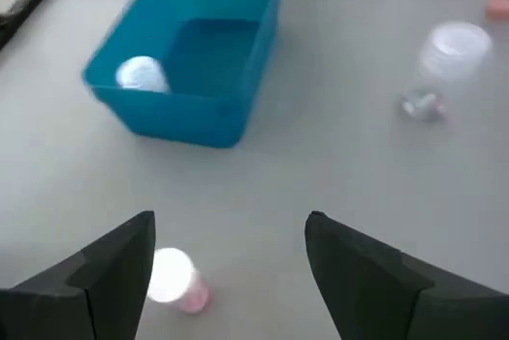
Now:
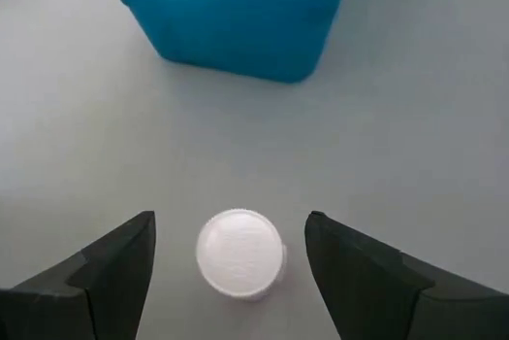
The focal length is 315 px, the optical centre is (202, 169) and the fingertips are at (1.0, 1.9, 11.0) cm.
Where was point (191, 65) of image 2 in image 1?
[154, 137]
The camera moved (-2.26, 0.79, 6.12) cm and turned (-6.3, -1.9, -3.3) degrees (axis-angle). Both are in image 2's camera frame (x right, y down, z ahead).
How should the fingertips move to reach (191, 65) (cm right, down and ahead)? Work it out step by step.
Same point in image 1: (154, 137)
Lens distortion: small
Without the rotation = (154, 137) rotated by (6.3, 1.9, 3.3) degrees = (167, 99)
Disparity in y = 99 - 65 = 34 px
Pixels from centre = 99 - 169 = -70 px
Depth = (focal length * move down - pixels from centre * move ahead) / disparity = (315 * 0.79 - (-70) * 6.12) / 34 = (248.85 - (-428.4)) / 34 = 677.25 / 34 = 19.9 cm
Right of the camera = (x - centre x) * depth / focal length = (191 - 202) * 19.9 / 315 = -0.7 cm
Down from the camera = (y - centre y) * depth / focal length = (65 - 169) * 19.9 / 315 = -6.6 cm
From the fingertips = (right, down, depth) - fingertips = (-0.7, -6.6, 19.9) - (1.0, 1.9, 11.0) = (-1.7, -8.5, 8.9) cm
Would closing now pinch that exact spot? no
